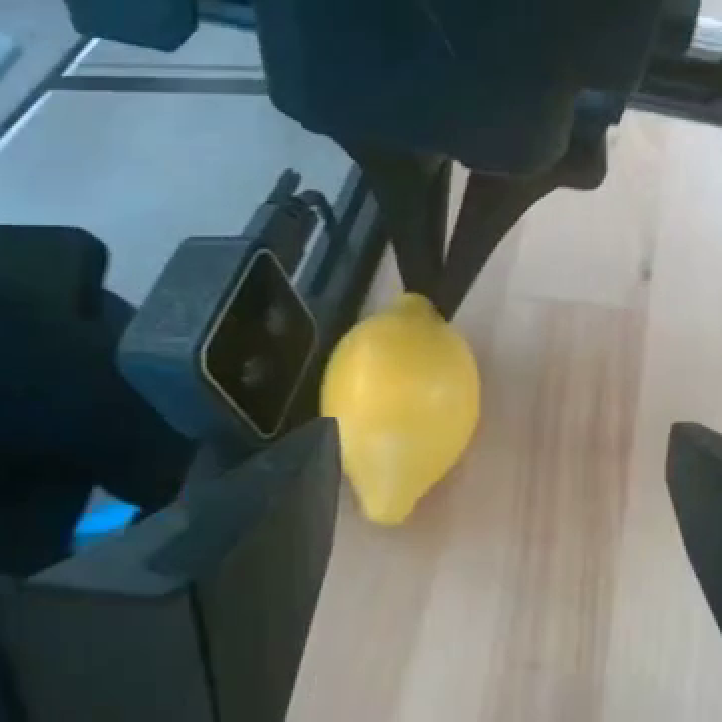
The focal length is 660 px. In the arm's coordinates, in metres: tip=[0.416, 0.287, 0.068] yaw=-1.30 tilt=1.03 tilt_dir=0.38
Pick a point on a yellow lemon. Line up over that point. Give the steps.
Yellow lemon: pixel (400, 408)
Going straight down, the gripper lands at: (534, 591)
Gap right in the picture ≈ -0.028 m
Gap up in the picture ≈ 0.037 m
Picture right, in the arm's axes = (cos(yaw), sin(yaw)) = (cos(-1.30), sin(-1.30)) = (0.267, -0.964)
Picture up, in the arm's axes = (-sin(yaw), cos(yaw)) = (0.964, 0.267)
Move = gap right × picture right + gap up × picture up = -0.028 × (0.267, -0.964) + 0.037 × (0.964, 0.267) = (0.028, 0.037) m
Target = tip + move = (0.416, 0.287) + (0.028, 0.037) = (0.444, 0.324) m
Distance to move = √(0.028² + 0.037²) = 0.046 m
Lined up already (within 0.02 m)? 0.046 ≥ 0.02, so no
